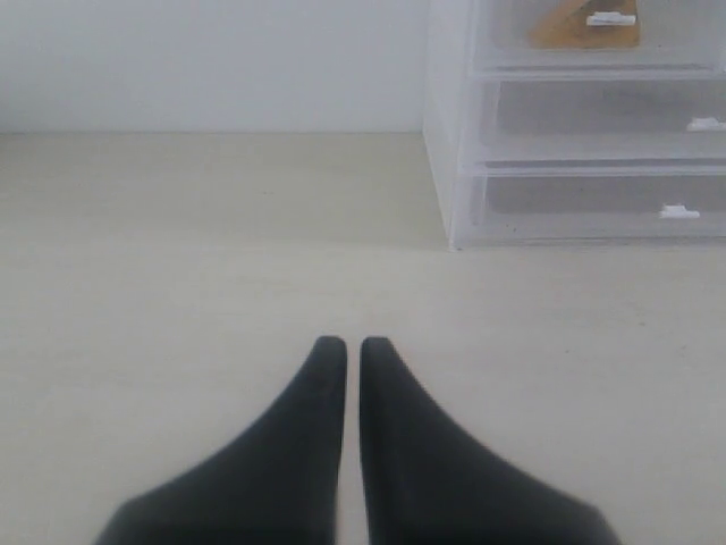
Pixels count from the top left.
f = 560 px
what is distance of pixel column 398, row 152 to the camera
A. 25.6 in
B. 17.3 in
A.
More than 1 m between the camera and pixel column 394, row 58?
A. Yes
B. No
B.
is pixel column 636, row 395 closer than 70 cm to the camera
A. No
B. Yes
B.
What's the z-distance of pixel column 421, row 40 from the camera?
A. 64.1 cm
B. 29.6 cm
A.
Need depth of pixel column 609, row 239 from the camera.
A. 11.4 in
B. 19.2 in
B.
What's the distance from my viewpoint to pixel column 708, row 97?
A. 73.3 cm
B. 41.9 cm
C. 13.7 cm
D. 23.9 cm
B.
